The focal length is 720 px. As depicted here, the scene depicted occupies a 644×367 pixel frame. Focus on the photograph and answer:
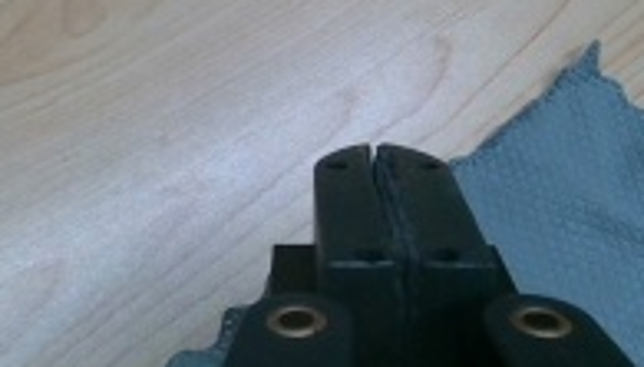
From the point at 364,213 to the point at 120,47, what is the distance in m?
0.115

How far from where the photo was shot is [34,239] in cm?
16.0

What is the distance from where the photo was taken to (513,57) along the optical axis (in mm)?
202

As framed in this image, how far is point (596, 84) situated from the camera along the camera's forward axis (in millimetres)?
200

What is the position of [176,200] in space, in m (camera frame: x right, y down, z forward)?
(-0.034, 0.004, 0.169)

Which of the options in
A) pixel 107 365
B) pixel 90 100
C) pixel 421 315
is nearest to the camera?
pixel 421 315

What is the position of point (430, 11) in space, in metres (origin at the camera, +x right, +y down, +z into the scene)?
(0.031, -0.049, 0.204)

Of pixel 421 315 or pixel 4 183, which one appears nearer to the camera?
pixel 421 315

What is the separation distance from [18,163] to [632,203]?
0.503 ft

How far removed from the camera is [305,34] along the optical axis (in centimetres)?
19.4

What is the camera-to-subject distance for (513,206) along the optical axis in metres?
0.182

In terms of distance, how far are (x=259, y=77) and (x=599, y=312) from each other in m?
0.102

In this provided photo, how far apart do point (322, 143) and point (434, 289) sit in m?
0.102

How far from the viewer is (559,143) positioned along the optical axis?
19.2 centimetres

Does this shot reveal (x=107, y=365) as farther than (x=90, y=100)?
No

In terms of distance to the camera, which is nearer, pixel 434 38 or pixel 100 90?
pixel 100 90

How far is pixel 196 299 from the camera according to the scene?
0.529 feet

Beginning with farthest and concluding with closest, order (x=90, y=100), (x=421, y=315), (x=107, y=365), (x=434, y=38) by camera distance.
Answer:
1. (x=434, y=38)
2. (x=90, y=100)
3. (x=107, y=365)
4. (x=421, y=315)

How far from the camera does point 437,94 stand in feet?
0.632

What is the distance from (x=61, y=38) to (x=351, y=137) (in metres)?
0.079

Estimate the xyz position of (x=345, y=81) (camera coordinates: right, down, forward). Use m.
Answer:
(0.006, -0.027, 0.190)

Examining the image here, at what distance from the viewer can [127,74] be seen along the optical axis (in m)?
0.181
